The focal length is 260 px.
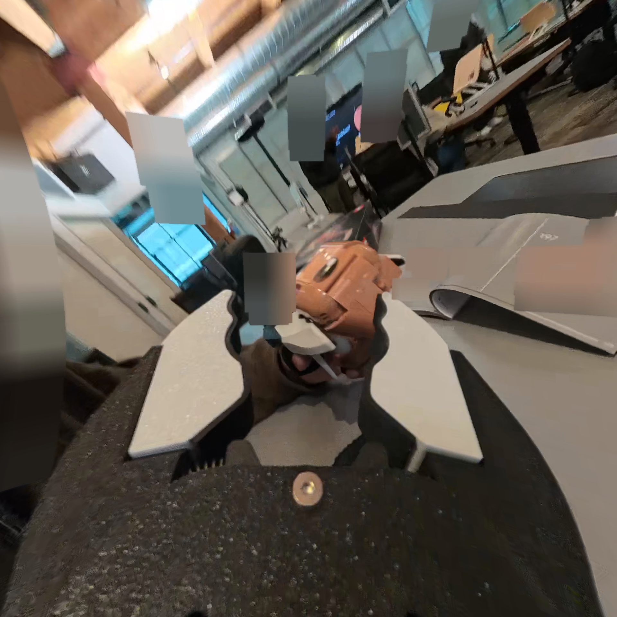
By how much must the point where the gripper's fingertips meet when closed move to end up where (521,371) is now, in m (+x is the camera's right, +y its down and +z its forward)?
(0.172, 0.059, 0.065)

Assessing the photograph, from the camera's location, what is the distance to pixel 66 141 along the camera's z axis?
326.3 cm

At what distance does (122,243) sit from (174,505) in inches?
182.65

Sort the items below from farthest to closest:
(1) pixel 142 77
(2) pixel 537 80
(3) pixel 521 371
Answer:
1. (1) pixel 142 77
2. (2) pixel 537 80
3. (3) pixel 521 371

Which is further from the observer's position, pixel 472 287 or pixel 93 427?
pixel 472 287

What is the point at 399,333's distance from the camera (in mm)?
97

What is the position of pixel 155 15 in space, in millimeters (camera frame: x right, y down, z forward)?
(-1155, -2202, 1948)

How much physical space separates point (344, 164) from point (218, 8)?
8.572ft

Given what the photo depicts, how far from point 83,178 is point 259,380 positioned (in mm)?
4462

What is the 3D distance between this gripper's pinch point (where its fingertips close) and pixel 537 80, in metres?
2.846

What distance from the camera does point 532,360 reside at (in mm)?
211

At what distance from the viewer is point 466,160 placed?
11.319 feet

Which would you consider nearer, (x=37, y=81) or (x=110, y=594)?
(x=110, y=594)

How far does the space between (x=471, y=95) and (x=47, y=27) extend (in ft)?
11.537

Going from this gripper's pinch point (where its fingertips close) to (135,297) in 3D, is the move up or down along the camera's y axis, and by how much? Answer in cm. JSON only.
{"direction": "up", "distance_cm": 12.1}

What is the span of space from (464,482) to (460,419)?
16 millimetres

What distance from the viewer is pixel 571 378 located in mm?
185

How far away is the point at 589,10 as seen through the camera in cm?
270.8

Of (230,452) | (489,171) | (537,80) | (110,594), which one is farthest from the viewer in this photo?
(537,80)

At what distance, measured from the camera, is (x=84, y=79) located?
223.4cm

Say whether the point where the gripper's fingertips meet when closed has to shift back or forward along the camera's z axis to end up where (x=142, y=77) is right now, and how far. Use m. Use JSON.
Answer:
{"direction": "forward", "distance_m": 3.266}

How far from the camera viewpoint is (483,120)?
3.584 meters

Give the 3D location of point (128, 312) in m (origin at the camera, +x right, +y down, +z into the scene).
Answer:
(-1.994, 0.048, 2.861)

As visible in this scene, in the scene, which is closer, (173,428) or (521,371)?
(173,428)

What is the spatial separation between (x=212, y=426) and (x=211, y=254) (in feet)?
0.786

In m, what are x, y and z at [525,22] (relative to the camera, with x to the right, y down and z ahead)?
(2.727, -3.594, 3.251)

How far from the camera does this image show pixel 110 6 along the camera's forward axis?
2228 millimetres
